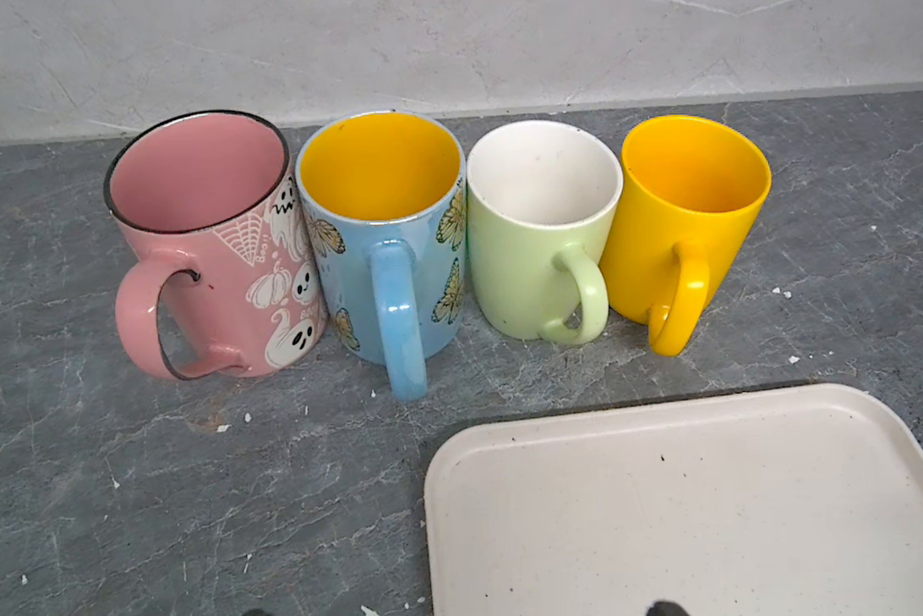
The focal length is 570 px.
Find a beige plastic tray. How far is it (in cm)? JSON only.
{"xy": [768, 508], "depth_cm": 29.9}
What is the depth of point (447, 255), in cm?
29.5
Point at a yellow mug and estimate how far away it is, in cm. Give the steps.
Location: (695, 170)
Edges: (619, 201), (732, 260)
Size in the image = √((732 − 619)² + (260 − 201)²) = 127 px
Actual size ≈ 7.1 cm
Distance from the camera = focal length × actual size ÷ size in the image = 570 × 7.1 ÷ 127 = 31.9 cm
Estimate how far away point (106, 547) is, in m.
0.287
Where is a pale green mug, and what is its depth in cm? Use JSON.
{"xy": [543, 173], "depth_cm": 33.6}
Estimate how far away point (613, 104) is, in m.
0.543
